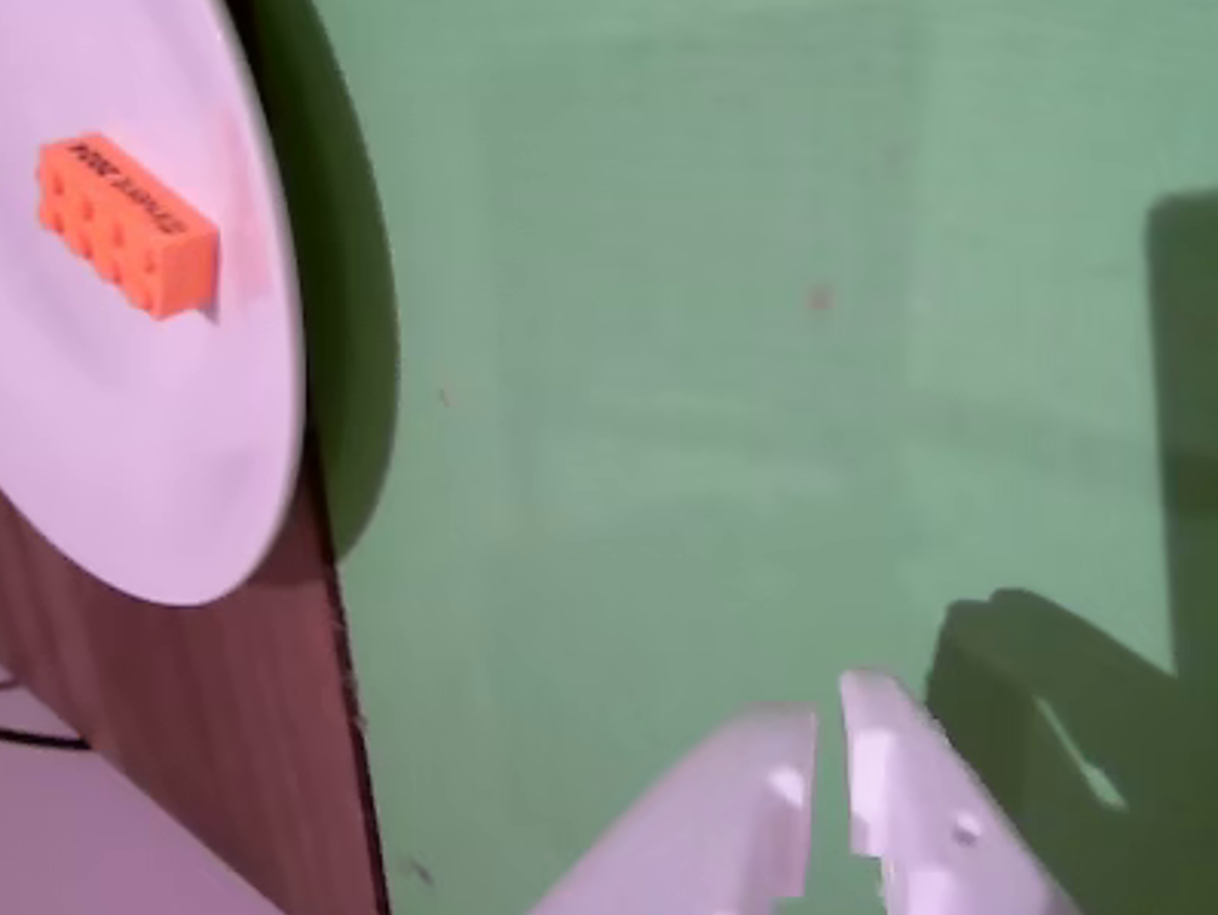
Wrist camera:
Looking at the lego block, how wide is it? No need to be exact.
2 centimetres

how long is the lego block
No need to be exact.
4 centimetres

